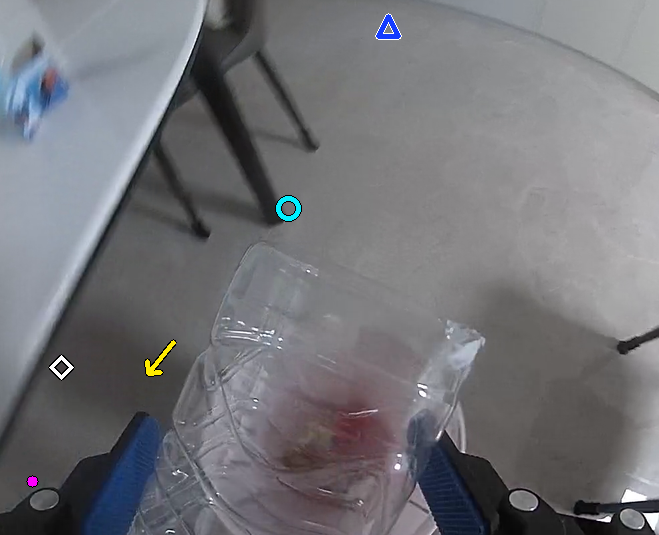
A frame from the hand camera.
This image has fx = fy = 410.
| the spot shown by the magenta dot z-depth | 78.2 centimeters. |
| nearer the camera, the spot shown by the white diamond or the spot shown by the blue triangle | The spot shown by the white diamond. |
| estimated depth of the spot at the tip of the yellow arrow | 92.0 centimeters. |
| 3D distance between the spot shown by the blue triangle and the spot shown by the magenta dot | 207.2 centimeters. |
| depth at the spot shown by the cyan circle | 112.2 centimeters. |
